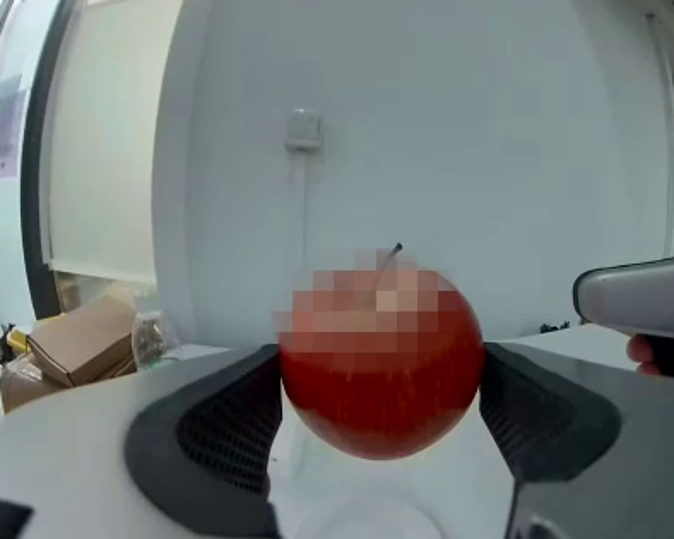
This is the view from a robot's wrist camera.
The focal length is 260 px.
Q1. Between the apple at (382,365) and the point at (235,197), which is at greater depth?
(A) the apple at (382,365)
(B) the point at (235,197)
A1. (B) the point at (235,197)

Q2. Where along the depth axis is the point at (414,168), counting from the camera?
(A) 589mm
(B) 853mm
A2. (A) 589mm

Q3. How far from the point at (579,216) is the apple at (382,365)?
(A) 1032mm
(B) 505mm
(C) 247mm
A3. (A) 1032mm

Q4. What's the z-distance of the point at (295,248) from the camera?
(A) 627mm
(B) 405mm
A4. (A) 627mm

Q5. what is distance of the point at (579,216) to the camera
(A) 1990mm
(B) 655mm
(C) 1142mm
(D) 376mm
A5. (B) 655mm

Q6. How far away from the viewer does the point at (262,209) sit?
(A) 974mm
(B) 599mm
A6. (B) 599mm

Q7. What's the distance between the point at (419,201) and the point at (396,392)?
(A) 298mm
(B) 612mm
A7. (B) 612mm

